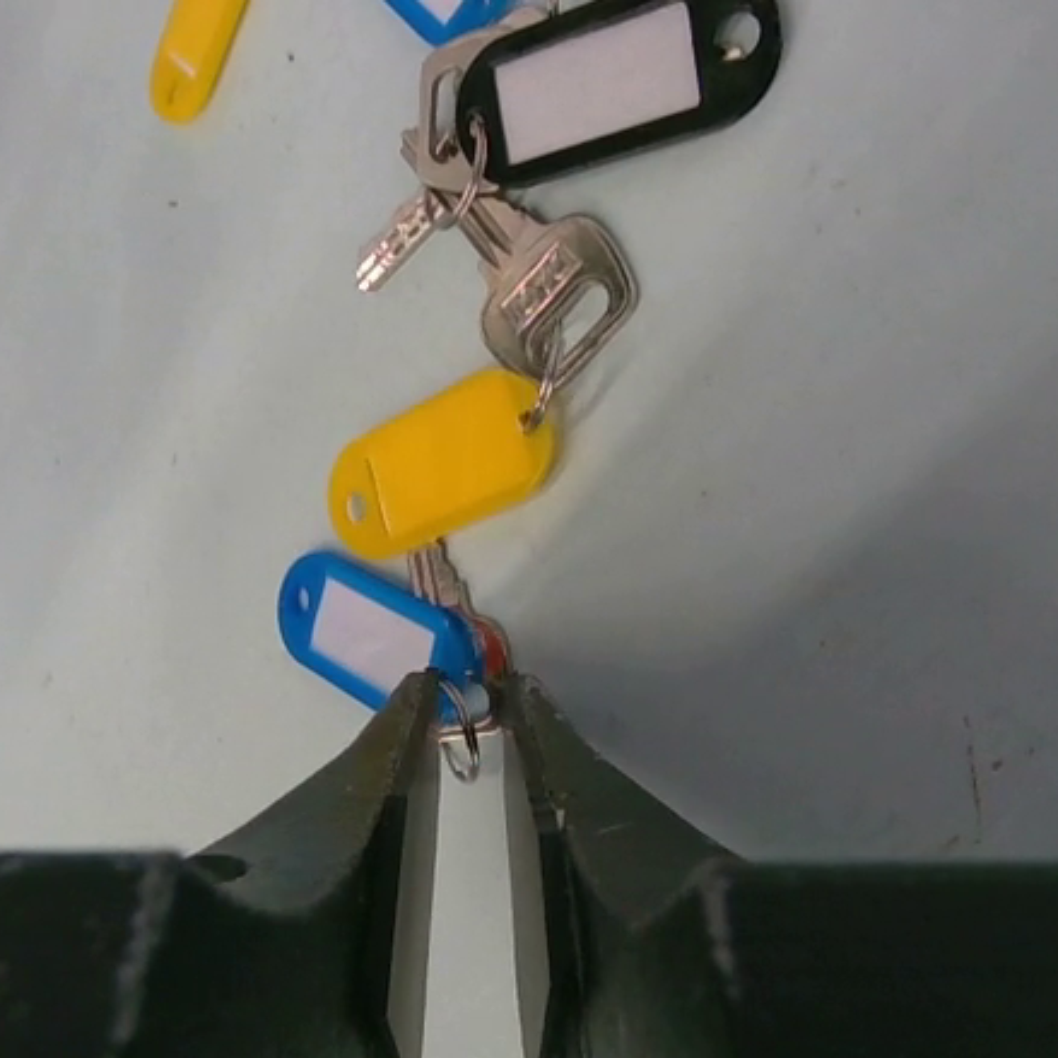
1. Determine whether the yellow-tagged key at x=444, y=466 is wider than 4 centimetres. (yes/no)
no
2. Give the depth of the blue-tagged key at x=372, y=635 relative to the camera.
17.0 centimetres
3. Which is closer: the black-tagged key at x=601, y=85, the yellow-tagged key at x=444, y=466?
the black-tagged key
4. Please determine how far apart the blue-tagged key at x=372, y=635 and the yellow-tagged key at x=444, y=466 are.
3.5 centimetres
